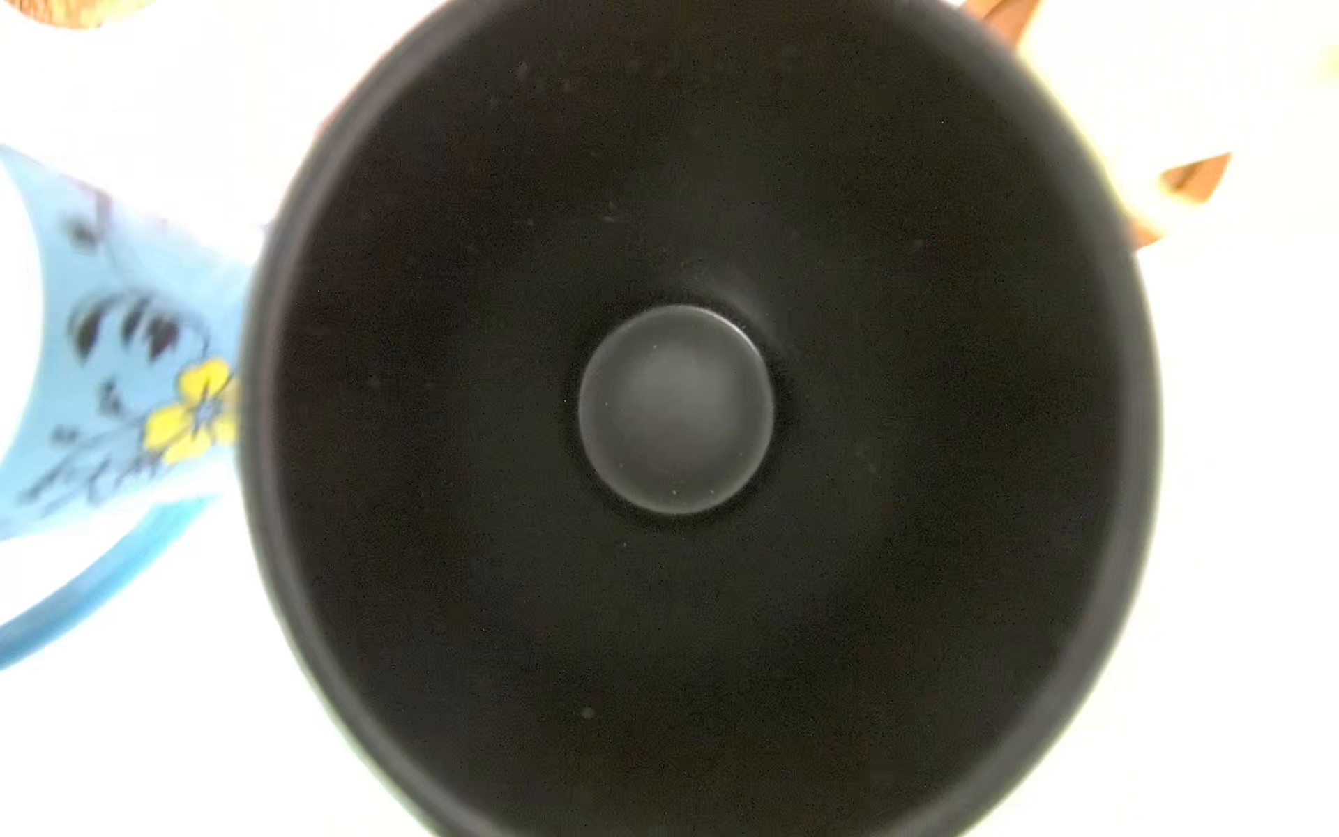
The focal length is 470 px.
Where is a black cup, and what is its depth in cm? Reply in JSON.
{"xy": [602, 719], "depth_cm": 7.0}
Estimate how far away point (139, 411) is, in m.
0.097
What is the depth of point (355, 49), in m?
0.192
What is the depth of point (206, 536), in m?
0.185
